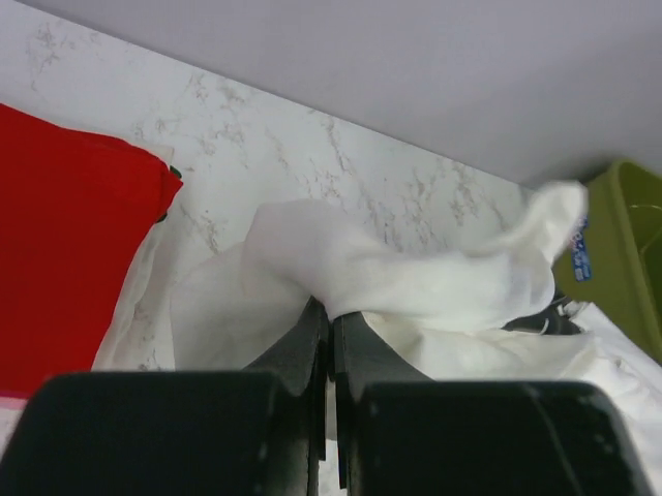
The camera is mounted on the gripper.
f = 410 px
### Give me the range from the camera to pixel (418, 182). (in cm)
Approximately 69.4 cm.

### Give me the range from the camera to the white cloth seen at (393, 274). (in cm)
Approximately 14.6 cm.

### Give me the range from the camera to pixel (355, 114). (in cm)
Approximately 66.3 cm.

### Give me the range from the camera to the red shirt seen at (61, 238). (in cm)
Approximately 27.7 cm.

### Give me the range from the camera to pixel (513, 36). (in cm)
Approximately 51.7 cm.

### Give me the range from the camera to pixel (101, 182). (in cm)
Approximately 30.7 cm.

